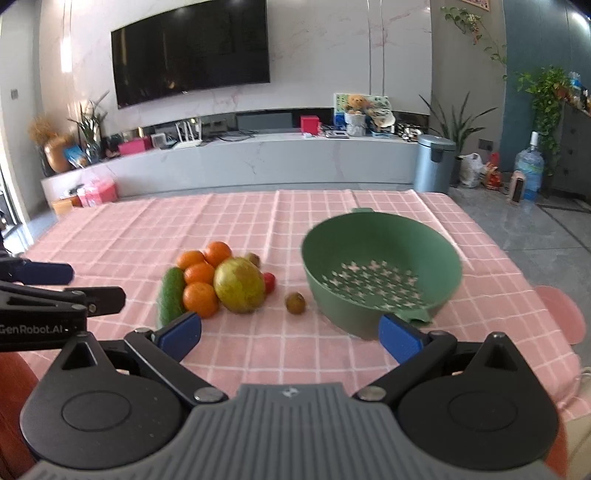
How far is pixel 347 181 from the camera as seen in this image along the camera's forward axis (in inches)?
70.19

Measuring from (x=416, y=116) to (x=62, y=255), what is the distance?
2.15m

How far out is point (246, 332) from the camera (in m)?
0.31

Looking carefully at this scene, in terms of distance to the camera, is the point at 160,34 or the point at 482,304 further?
the point at 160,34

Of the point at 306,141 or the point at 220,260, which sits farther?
the point at 306,141

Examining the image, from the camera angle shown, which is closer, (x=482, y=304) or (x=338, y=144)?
(x=482, y=304)

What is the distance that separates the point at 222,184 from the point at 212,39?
103.1 centimetres

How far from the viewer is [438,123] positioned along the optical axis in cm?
172.9

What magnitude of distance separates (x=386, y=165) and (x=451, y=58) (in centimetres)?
107.6

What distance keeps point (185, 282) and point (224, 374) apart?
0.487 ft

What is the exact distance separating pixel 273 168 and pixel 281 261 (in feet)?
4.71

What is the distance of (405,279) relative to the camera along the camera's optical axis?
1.210ft

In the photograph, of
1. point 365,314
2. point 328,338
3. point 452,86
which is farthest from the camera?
point 452,86

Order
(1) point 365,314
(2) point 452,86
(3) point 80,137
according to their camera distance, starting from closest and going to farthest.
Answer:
(1) point 365,314 → (2) point 452,86 → (3) point 80,137

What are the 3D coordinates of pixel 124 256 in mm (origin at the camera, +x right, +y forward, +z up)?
(-319, 456, -13)

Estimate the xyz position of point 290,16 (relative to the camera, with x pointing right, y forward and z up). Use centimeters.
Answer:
(-1.3, 135.0, 154.6)

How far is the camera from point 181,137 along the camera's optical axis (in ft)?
5.96

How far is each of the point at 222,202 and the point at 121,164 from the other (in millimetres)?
1641

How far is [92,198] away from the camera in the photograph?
1.64 metres

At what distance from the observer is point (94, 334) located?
29.7 centimetres

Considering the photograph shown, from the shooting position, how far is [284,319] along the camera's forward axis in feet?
1.07

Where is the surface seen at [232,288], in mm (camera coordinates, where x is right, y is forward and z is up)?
(-68, 307, -44)

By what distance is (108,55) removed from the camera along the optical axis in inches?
54.48
